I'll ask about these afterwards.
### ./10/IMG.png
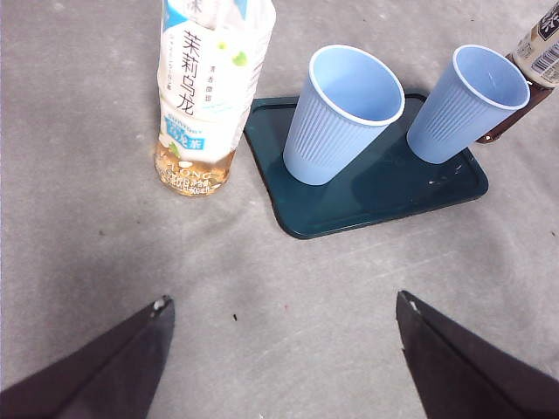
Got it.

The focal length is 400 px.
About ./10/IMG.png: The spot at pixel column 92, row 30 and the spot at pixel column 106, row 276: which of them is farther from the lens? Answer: spot at pixel column 92, row 30
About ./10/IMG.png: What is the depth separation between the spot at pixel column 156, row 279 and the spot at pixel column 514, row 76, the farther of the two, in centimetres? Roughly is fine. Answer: 10
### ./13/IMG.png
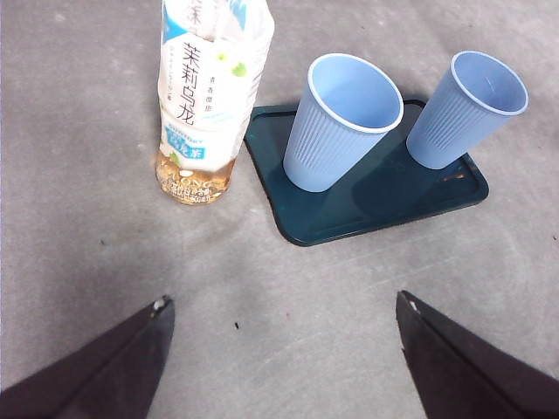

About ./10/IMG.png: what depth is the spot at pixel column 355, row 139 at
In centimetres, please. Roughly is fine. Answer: 32
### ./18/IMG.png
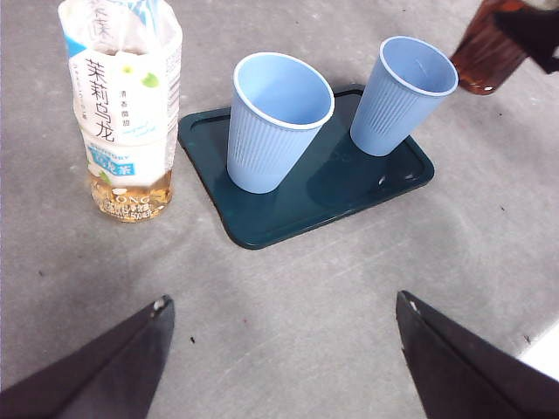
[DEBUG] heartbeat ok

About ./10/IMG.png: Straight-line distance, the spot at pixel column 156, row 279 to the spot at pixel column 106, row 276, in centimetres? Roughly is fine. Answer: 4
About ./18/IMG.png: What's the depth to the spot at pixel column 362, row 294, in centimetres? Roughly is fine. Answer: 36
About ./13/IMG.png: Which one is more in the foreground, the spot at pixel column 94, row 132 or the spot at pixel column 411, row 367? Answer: spot at pixel column 411, row 367
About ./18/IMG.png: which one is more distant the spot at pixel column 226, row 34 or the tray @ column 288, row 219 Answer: spot at pixel column 226, row 34
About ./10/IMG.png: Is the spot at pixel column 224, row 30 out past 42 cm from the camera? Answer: No.
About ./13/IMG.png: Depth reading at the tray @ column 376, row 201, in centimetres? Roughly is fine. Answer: 41
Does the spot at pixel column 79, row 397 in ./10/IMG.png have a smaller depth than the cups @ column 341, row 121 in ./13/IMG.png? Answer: Yes.
